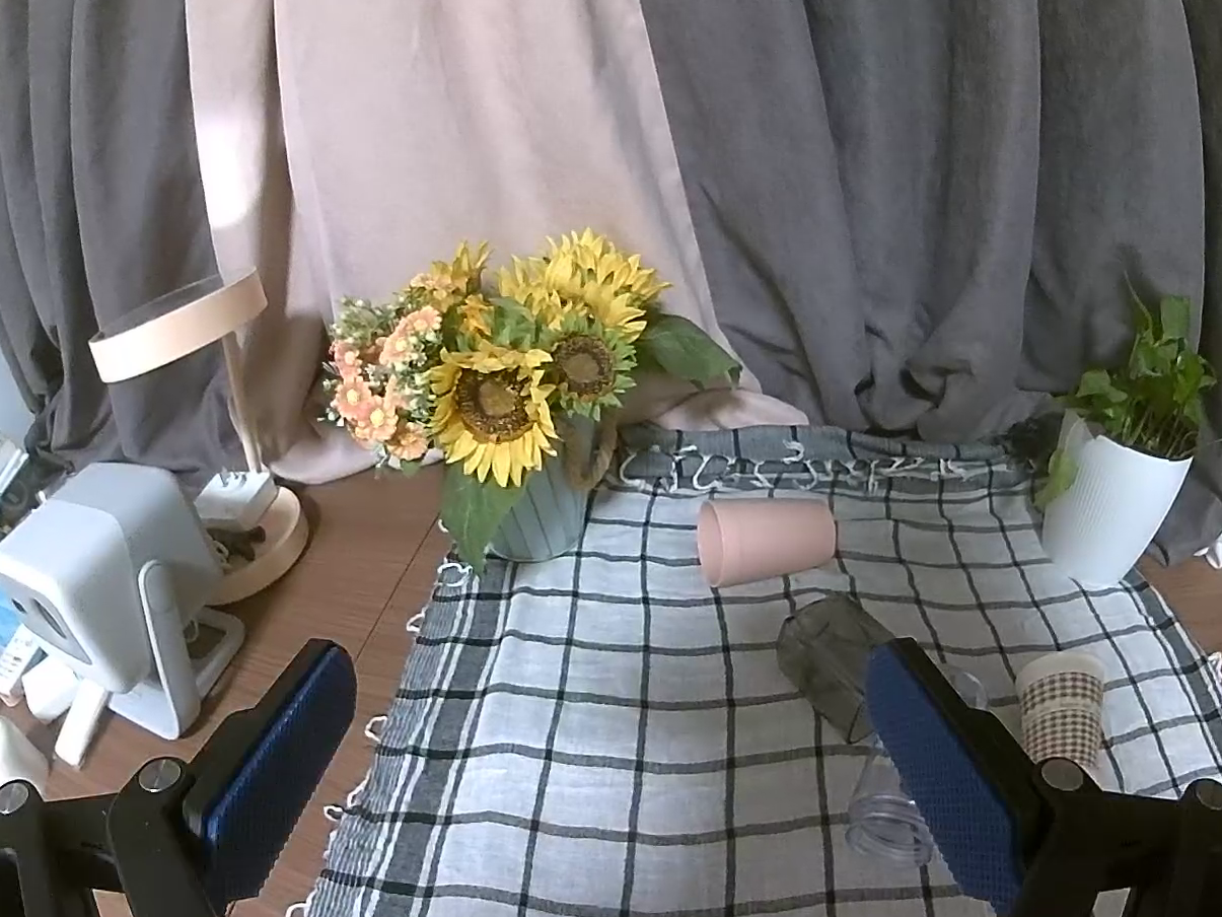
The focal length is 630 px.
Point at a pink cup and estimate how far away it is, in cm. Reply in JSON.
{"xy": [748, 540], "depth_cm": 50.1}
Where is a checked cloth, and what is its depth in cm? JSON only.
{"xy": [591, 874], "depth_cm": 31.3}
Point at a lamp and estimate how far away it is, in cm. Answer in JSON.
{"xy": [208, 310], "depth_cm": 41.0}
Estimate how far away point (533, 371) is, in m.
0.372
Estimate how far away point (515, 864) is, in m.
0.320
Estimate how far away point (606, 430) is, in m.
0.537
